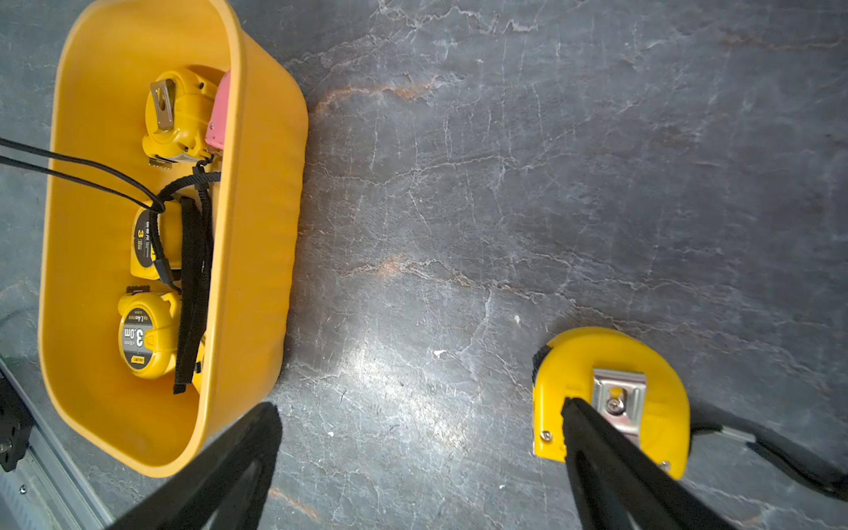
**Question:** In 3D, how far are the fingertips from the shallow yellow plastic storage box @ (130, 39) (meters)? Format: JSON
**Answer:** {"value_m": 0.282}

